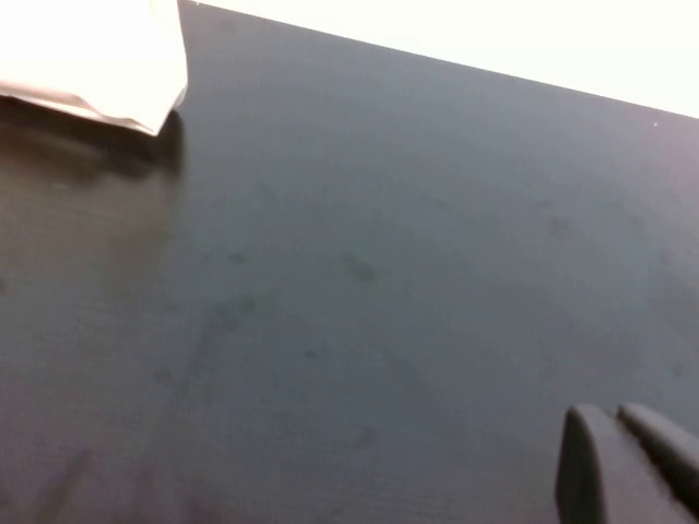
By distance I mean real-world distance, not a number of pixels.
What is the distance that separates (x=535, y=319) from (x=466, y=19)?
0.31 metres

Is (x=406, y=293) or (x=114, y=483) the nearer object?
(x=114, y=483)

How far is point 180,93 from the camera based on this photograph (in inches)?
14.79

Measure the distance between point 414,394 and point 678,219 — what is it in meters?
0.26

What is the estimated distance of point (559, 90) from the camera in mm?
544

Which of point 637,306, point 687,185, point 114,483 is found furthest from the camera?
point 687,185

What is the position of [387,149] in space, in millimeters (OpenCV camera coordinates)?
(25, -80, 417)

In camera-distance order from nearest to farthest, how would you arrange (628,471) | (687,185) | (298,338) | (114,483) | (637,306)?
(628,471) < (114,483) < (298,338) < (637,306) < (687,185)

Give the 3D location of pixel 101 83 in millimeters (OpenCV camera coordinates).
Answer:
(-126, -99, 343)

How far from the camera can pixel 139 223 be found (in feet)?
1.04

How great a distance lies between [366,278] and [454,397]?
7.5cm

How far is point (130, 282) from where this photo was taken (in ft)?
0.95

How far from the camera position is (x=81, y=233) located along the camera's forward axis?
0.995 feet

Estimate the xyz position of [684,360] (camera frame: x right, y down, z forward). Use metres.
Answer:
(0.168, 0.042, 0.334)

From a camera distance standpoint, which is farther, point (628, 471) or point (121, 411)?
point (121, 411)

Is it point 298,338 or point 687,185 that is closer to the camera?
point 298,338

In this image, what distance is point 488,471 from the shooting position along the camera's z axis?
260mm

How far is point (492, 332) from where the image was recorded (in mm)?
317

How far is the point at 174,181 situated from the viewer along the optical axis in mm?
345

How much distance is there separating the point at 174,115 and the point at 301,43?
5.97 inches

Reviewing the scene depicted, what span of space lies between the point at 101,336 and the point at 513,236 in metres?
0.23

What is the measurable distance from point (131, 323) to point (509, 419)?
0.16m

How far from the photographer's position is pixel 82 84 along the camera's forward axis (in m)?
0.34
